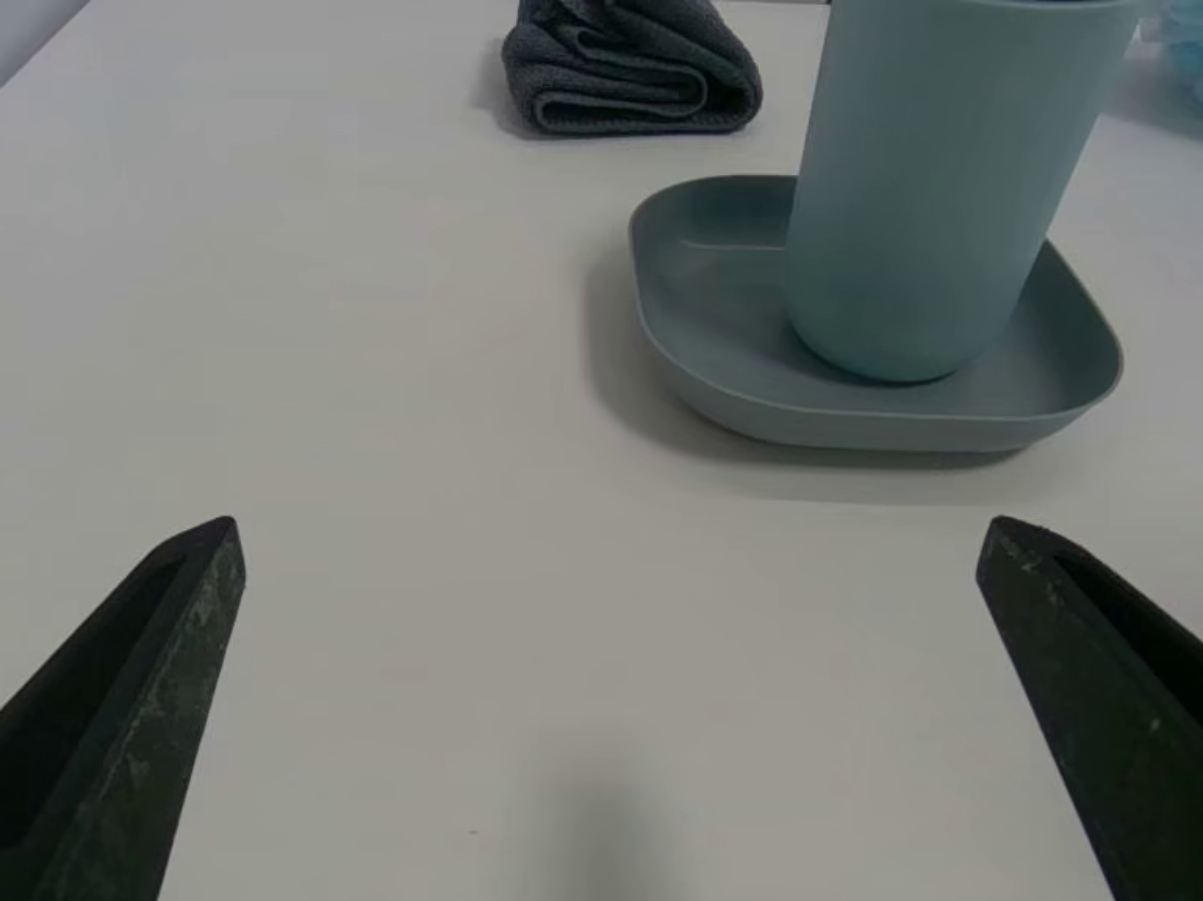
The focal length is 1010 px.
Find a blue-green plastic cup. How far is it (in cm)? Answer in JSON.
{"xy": [962, 83], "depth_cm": 22.5}
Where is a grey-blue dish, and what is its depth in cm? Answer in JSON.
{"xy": [706, 232], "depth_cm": 33.8}
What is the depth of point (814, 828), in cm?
19.5
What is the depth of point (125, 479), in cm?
26.2
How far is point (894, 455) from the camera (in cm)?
27.4
